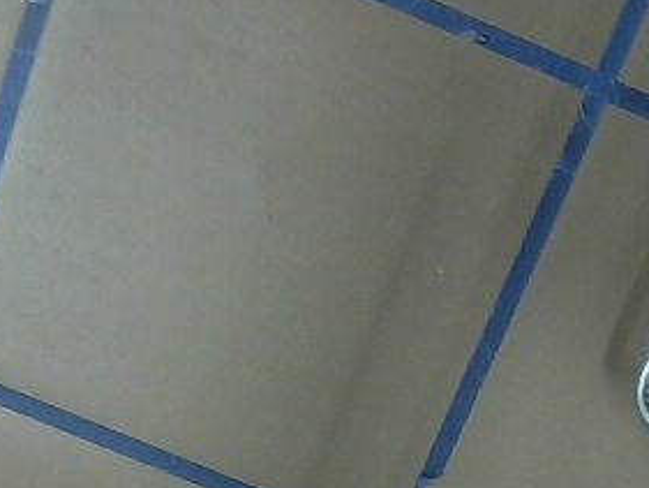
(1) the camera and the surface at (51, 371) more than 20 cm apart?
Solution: yes
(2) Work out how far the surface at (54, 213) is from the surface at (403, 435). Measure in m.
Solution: 0.187 m
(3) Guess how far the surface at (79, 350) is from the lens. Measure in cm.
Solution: 51.5 cm
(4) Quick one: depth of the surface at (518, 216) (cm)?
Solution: 47.2 cm
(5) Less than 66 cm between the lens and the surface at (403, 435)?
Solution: yes
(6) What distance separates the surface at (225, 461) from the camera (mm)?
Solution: 514 mm
